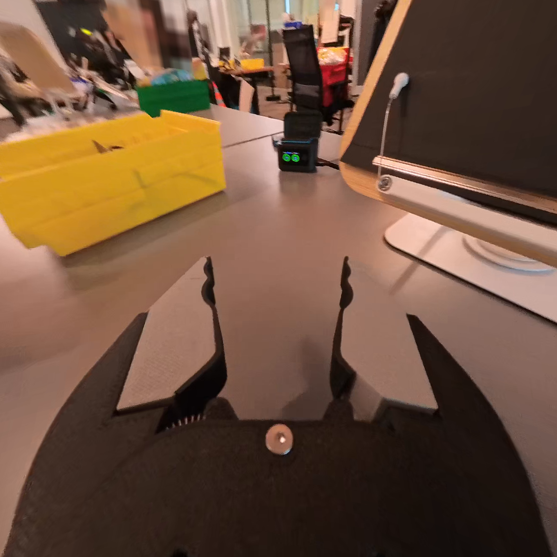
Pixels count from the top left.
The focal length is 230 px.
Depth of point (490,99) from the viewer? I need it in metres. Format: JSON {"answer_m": 0.165}
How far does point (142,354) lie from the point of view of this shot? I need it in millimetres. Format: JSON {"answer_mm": 73}
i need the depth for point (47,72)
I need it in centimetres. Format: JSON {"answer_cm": 116.4}
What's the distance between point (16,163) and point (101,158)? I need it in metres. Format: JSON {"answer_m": 0.223}
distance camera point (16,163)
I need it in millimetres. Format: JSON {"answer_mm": 368}
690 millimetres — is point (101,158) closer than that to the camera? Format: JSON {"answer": true}
